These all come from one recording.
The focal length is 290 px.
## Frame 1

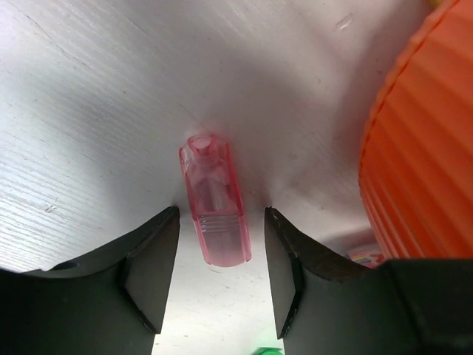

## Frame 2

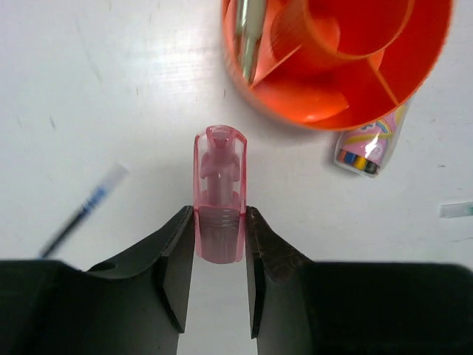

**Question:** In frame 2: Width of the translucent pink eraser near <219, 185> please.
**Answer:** Something like 2.6cm.

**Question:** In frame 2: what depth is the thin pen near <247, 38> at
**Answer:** The camera is 22.4cm from the thin pen near <247, 38>.

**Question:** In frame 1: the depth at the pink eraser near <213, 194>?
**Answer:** It's 12.9cm away.

